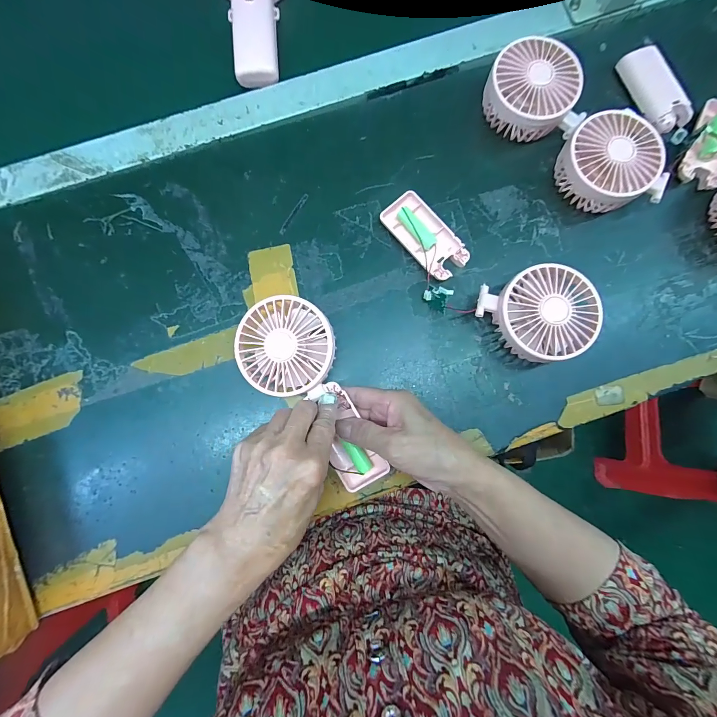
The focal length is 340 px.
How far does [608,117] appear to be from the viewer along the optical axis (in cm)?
32.7

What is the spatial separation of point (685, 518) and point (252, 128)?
163.2 centimetres

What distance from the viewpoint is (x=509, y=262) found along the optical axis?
1.162 ft

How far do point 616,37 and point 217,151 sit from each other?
465 millimetres

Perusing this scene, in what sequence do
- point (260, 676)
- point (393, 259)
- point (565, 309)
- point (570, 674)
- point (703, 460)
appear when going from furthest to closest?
point (703, 460) → point (393, 259) → point (565, 309) → point (260, 676) → point (570, 674)

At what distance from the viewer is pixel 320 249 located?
0.35 m

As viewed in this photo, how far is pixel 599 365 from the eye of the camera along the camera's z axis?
339 millimetres

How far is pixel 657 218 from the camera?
359 mm

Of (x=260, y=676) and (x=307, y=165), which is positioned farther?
(x=307, y=165)

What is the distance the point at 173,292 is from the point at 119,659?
28.8cm

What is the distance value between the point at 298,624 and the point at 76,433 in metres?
0.28

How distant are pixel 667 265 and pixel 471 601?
1.235 ft

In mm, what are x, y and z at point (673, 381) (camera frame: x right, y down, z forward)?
(310, 22, 337)

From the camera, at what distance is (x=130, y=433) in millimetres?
332

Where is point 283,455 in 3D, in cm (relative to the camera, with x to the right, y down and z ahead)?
(-4.9, 6.4, 22.5)

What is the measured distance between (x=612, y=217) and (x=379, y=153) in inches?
10.00

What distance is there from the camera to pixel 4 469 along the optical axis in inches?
12.77

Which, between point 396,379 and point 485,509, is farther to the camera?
point 396,379

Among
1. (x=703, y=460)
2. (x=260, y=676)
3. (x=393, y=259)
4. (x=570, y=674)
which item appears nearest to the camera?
(x=570, y=674)

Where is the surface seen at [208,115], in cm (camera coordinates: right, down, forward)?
(-15.8, -25.8, 36.2)

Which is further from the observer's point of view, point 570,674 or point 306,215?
point 306,215

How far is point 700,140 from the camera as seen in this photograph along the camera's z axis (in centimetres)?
35.6

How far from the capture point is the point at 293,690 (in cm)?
21.0
